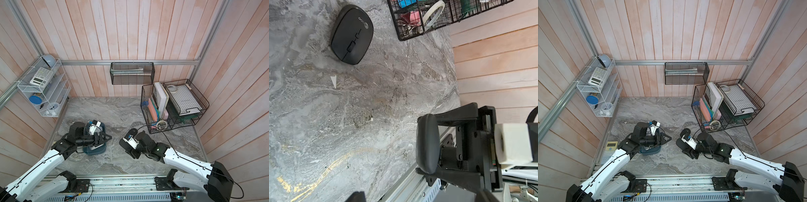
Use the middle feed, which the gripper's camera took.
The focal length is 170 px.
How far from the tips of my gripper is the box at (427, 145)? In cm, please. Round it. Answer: 6 cm
